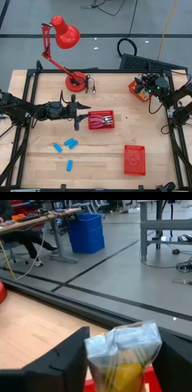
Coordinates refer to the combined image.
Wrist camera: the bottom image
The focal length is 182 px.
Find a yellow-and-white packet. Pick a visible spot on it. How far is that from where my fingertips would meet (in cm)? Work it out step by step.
Where the fingertips would meet: pixel (118, 332), depth ≈ 10.9 cm
Yellow-and-white packet: pixel (123, 354), depth ≈ 7.7 cm
Forward = object depth - fingertip depth = 7.7 - 10.9 = -3.2 cm
Right of the fingertips ≈ -0.1 cm
Down from the fingertips ≈ 0.4 cm
Straight-line distance = sqrt(forward^2 + right^2 + down^2) = sqrt((-3.2)^2 + (-0.1)^2 + 0.4^2) = 3.2 cm
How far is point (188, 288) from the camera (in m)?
1.903
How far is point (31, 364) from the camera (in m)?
0.063
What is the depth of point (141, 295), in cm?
191.8
